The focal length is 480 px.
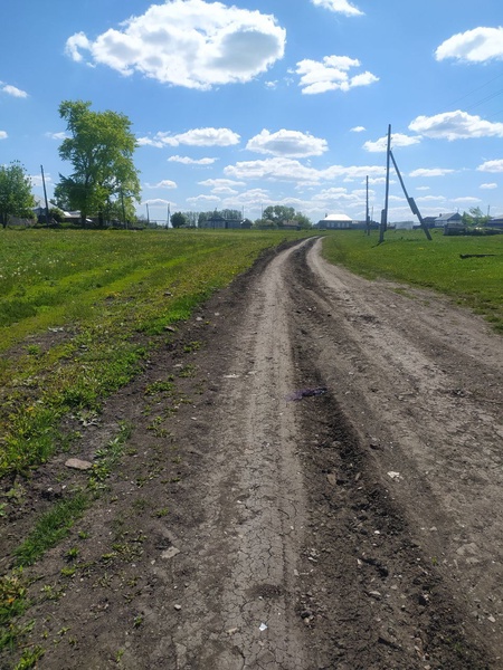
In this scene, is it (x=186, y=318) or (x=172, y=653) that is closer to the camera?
(x=172, y=653)

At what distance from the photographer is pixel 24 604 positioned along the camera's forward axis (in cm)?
309

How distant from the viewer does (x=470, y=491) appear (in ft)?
13.9

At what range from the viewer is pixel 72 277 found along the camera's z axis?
645 inches

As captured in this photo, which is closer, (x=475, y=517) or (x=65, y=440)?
(x=475, y=517)

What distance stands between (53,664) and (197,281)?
46.9ft

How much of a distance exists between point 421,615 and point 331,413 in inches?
122

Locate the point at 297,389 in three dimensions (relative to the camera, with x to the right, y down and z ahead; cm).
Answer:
(66, 77, 681)

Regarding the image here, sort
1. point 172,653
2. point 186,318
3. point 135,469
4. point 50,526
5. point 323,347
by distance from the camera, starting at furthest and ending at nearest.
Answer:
point 186,318 > point 323,347 > point 135,469 > point 50,526 > point 172,653

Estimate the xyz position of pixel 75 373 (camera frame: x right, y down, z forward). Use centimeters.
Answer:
(-263, 58, 712)

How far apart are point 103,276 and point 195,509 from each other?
14.0 m

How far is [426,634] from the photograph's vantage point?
286 centimetres

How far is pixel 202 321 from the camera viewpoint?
36.0ft

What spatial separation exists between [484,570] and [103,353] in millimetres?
6463

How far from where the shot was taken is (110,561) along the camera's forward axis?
345 cm

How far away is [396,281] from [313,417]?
13353 mm

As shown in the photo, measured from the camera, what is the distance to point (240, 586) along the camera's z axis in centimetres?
321

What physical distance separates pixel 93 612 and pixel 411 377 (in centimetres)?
547

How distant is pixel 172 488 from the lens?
4.35 m

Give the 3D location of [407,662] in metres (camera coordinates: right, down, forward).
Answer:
(0.88, 1.85, 2.70)

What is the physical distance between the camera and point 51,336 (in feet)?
30.4

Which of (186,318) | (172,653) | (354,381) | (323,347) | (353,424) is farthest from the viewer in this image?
(186,318)

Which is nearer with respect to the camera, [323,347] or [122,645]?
[122,645]
